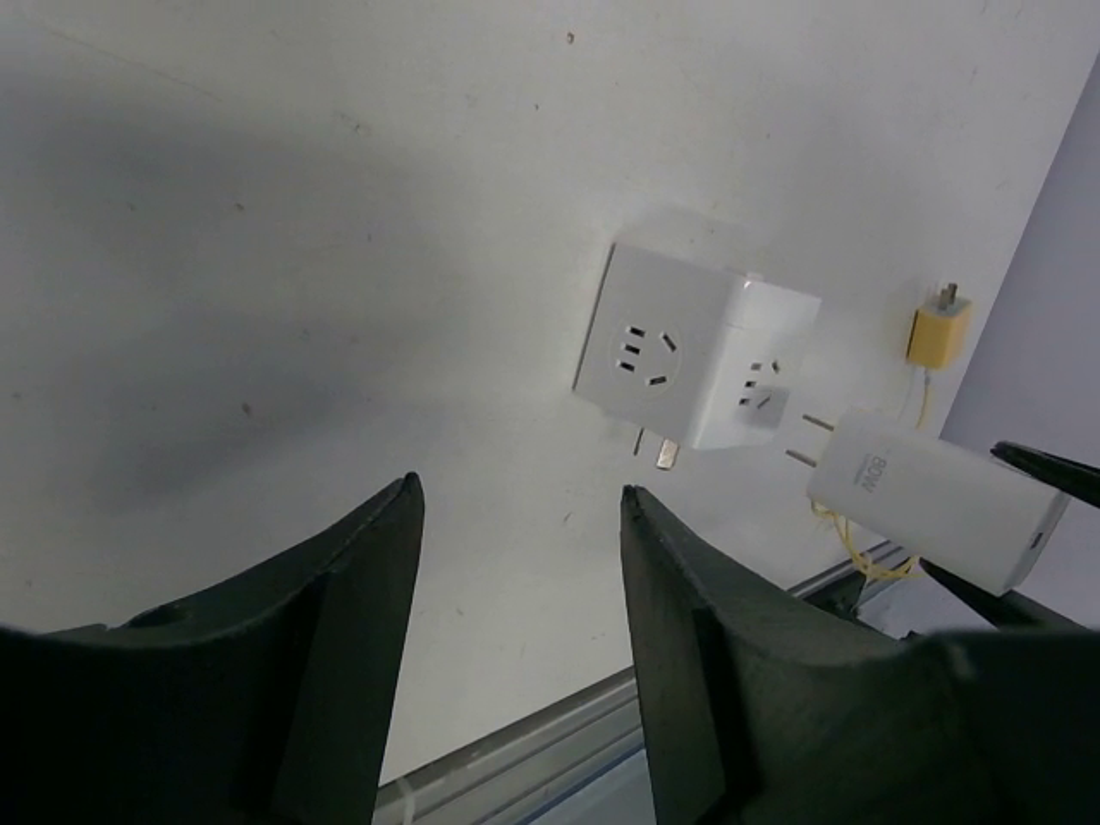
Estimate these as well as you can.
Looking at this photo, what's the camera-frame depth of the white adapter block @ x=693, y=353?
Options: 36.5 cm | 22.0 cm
22.0 cm
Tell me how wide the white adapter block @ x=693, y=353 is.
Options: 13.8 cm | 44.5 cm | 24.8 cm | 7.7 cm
7.7 cm
